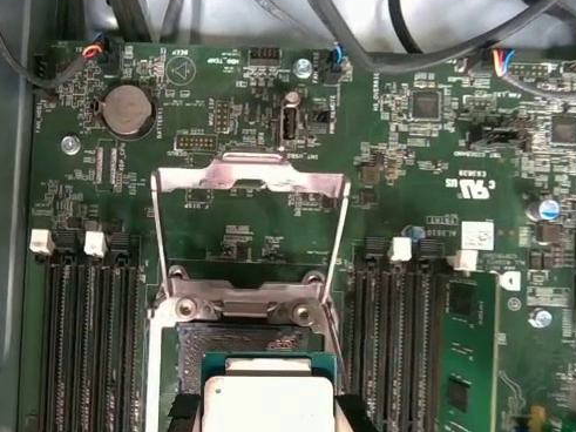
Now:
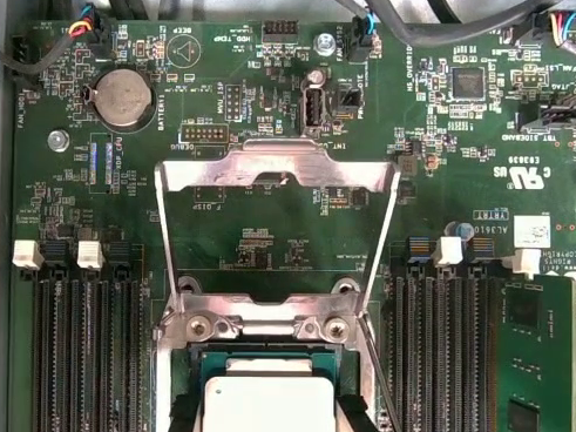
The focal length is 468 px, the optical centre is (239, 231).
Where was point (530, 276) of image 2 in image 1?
[467, 273]
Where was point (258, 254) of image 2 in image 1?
[239, 247]
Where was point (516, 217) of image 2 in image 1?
[464, 223]
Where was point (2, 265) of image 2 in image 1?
[19, 250]
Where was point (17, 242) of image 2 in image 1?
[33, 231]
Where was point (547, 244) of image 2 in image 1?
[490, 247]
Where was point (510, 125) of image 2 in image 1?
[462, 142]
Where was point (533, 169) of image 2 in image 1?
[480, 182]
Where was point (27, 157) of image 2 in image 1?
[43, 158]
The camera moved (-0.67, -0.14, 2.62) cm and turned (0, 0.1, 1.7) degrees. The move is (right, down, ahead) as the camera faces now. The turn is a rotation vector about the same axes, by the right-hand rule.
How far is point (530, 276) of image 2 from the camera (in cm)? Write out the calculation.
Match in image 1: (467, 273)
Lens distortion: small
Corrected for the turn = (467, 273) rotated by (0, -0.1, -1.7) degrees = (467, 266)
Disparity in x = 467 - 530 = -63 px
Pixels from centre = 467 - 239 = 228 px
Depth = (focal length * move right - pixels from centre * move ahead) / disparity = (468 * (-0.67) - 228 * 2.62) / (-63) = (-313.56 - 597.36) / (-63) = -910.92 / (-63) = 14.5 cm
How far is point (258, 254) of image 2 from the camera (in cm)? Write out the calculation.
Match in image 1: (239, 247)
Lens distortion: small
Corrected for the turn = (239, 247) rotated by (0, -0.1, -1.7) degrees = (239, 247)
Disparity in x = 239 - 258 = -19 px
Pixels from centre = 239 - 239 = 0 px
Depth = (focal length * move right - pixels from centre * move ahead) / disparity = (468 * (-0.67) - 0 * 2.62) / (-19) = (-313.56 - 0) / (-19) = -313.56 / (-19) = 16.5 cm
